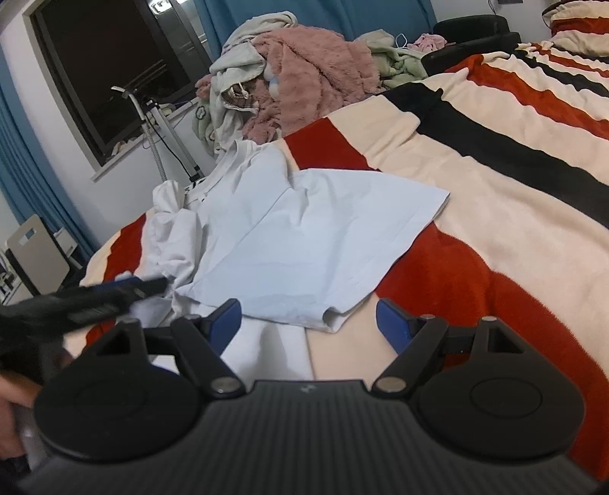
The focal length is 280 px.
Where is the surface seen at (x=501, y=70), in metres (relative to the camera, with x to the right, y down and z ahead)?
(0.390, -0.336, 0.400)

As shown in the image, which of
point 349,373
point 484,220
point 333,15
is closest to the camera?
point 349,373

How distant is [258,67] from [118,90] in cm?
69.0

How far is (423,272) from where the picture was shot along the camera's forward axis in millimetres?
192

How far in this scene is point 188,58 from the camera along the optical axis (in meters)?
1.314

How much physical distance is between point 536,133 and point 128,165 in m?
1.788

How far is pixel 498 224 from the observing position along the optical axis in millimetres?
202

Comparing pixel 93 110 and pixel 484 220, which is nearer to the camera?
pixel 484 220

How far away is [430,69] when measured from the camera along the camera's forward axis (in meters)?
0.893

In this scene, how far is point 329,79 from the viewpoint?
920mm

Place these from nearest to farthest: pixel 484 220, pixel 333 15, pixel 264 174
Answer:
pixel 484 220 → pixel 264 174 → pixel 333 15

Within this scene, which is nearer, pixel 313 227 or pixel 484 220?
pixel 484 220

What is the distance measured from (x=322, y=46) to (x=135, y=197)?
52.75 inches

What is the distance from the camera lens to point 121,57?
1152 mm

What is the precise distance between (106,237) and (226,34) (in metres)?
1.443

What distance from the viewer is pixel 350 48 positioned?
0.929 metres

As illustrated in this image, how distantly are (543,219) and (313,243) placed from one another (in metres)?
0.209

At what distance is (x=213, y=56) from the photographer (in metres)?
1.195

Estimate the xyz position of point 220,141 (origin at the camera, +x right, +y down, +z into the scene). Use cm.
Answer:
(-36.2, -38.6, 107.0)

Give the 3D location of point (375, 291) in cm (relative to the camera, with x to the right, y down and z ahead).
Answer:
(4.7, 3.9, 19.6)

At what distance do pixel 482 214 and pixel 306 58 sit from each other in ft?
3.027

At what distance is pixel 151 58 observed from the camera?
4.055ft

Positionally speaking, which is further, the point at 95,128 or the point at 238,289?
the point at 95,128
